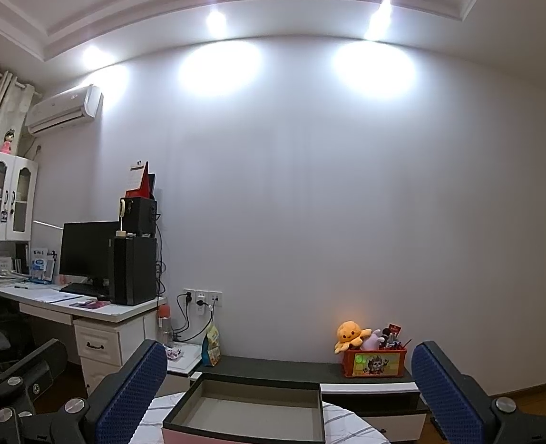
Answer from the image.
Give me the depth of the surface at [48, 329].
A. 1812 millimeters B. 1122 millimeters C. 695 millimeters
A
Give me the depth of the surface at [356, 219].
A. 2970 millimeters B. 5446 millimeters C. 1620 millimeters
C
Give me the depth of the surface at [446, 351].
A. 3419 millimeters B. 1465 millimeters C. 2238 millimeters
B
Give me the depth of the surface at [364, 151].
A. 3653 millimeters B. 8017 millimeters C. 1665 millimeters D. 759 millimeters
C
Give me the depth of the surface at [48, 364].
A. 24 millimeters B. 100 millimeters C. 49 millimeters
B
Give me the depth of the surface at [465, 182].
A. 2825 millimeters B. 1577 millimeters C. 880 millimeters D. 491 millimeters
B
